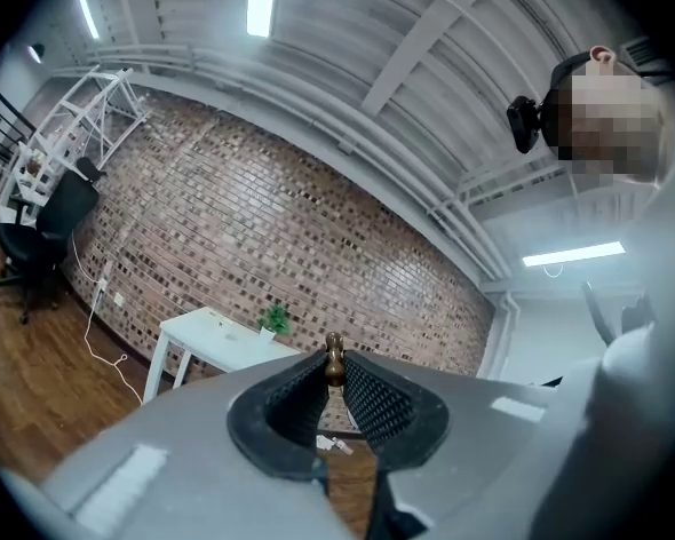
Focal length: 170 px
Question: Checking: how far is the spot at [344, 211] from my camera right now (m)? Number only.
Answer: 1.562

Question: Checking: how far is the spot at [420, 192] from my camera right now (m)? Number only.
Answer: 1.633

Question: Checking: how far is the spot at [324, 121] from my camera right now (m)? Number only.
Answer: 1.291

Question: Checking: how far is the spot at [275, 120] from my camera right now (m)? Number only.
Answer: 1.374

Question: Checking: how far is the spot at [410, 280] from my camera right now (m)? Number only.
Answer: 1.775

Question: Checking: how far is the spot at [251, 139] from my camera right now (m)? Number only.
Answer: 1.285

